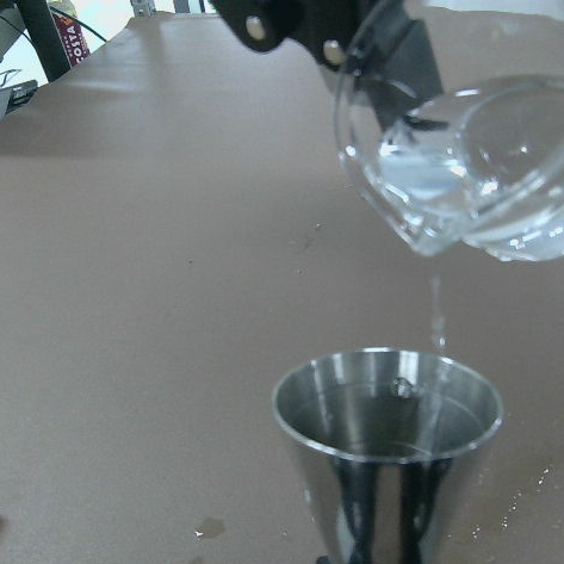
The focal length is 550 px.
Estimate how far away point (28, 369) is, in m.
0.381
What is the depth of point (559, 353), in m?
0.364
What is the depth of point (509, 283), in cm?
41.9
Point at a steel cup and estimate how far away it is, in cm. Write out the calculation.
Pixel: (388, 459)
Edge pixels: (292, 459), (481, 459)
Size in pixels = 481 - 292 = 189 px
True size ≈ 3.6 cm
Distance = focal length × true size / size in pixels = 550 × 3.6 / 189 = 10.5 cm
